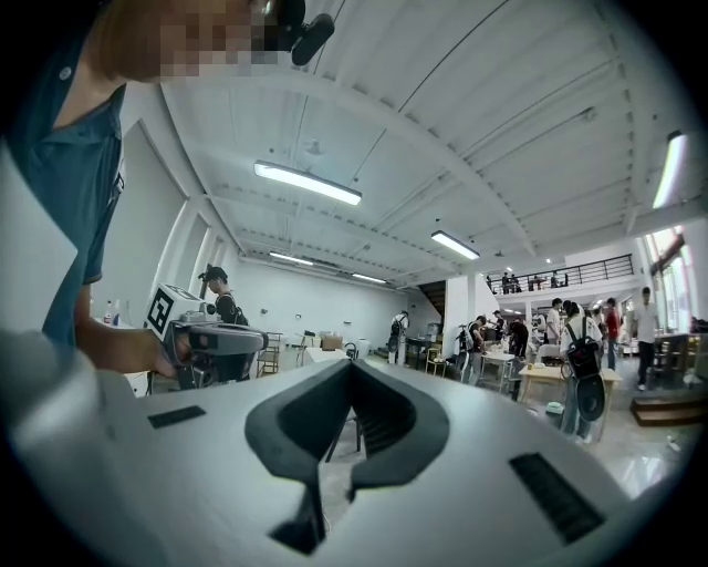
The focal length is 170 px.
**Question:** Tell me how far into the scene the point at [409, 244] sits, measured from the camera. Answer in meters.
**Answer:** 3.341

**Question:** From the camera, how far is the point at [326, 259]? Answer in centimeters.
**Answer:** 438.1

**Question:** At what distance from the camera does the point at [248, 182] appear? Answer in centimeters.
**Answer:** 194.8

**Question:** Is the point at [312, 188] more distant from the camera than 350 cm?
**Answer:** no

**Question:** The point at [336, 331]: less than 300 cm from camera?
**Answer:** no

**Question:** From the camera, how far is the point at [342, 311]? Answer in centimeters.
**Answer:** 536.1

